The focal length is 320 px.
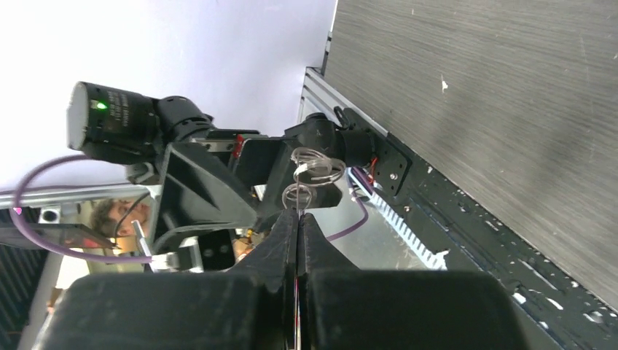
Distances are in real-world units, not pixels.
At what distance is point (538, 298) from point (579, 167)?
135 millimetres

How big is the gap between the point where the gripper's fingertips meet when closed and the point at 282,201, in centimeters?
12.7

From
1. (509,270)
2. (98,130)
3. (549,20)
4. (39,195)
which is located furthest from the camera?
(39,195)

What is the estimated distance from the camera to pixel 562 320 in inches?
11.47

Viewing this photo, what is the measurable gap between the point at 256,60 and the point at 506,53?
51.5 cm

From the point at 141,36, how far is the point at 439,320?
0.711 m

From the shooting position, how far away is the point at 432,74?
41.0 cm

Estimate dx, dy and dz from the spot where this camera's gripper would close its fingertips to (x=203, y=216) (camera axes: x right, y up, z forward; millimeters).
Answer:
(-65, -7, 60)

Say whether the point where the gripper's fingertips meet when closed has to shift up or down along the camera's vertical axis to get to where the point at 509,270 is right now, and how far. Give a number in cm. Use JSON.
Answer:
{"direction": "down", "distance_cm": 8.1}

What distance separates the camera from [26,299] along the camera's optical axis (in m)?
2.667

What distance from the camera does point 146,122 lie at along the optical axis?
273 mm

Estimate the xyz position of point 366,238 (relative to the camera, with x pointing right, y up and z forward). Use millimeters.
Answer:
(112, -109, 580)

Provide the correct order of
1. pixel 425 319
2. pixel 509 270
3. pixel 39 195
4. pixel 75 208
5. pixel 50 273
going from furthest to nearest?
pixel 50 273, pixel 75 208, pixel 39 195, pixel 509 270, pixel 425 319

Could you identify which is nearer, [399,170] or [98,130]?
[98,130]

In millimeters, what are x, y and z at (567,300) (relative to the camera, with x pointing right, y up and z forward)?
(241, -111, 287)

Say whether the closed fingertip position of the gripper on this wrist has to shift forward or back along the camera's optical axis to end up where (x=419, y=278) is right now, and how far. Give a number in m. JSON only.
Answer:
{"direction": "back", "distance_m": 0.115}

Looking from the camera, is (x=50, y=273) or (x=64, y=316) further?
(x=50, y=273)

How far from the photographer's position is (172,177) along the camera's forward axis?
214mm

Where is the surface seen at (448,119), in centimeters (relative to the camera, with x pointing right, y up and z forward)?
(17.9, 7.5, 39.3)

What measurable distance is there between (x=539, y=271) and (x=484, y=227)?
0.067 meters

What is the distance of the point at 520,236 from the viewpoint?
12.64 inches

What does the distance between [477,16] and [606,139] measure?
18.2cm

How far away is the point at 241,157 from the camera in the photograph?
10.07 inches

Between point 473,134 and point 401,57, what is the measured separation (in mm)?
167

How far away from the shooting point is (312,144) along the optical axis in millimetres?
456

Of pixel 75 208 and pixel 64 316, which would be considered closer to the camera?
pixel 64 316

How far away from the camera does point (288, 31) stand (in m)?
0.691
